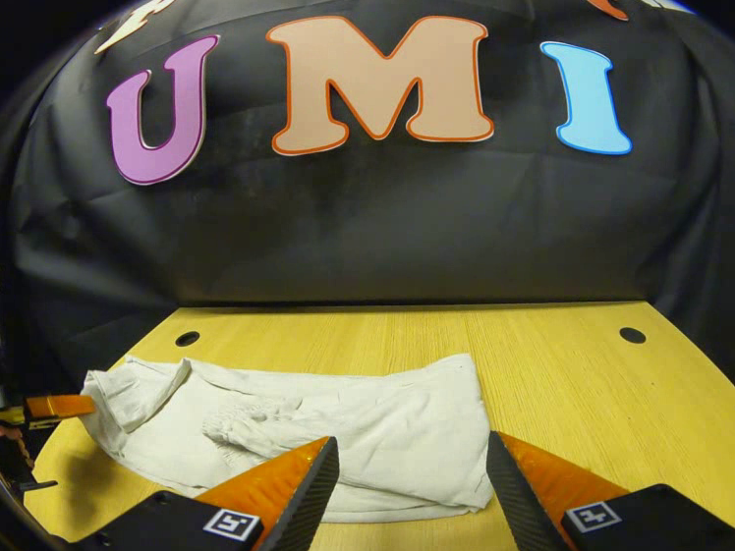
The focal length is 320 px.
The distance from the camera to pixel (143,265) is 66.1 centimeters.
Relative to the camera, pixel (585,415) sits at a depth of 29.8 centimeters.
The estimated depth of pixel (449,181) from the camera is 51.0 centimeters.
